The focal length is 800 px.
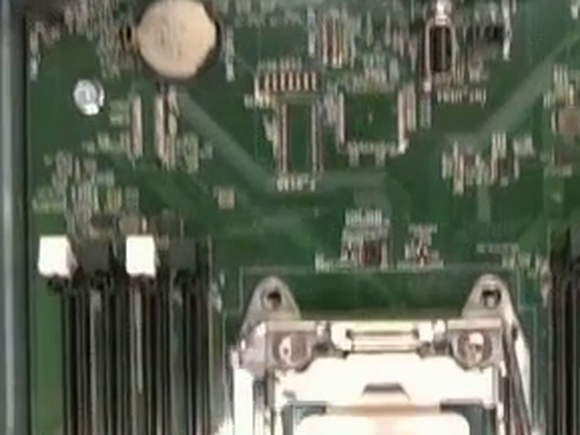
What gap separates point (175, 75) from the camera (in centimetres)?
20.2

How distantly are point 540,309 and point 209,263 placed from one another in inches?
3.41

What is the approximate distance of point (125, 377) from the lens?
20.7cm

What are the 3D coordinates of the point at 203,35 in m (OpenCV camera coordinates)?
(-0.021, -0.046, 0.201)

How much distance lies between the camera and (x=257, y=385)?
20.6cm

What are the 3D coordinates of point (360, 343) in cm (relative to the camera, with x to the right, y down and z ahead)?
(1.8, 3.2, 20.0)

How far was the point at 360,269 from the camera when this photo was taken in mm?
206

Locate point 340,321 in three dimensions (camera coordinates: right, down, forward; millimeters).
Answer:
(13, 26, 202)

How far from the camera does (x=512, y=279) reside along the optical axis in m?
0.20

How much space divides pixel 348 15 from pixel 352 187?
1.76 inches

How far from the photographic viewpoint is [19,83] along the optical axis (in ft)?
0.69

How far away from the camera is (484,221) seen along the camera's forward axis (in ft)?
0.67

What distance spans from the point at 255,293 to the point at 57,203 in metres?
0.06

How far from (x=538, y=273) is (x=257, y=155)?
0.259 ft

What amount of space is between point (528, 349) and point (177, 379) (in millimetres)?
91

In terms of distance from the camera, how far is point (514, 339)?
201mm

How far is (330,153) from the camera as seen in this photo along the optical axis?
20.6 centimetres

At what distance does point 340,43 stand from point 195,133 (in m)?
0.04
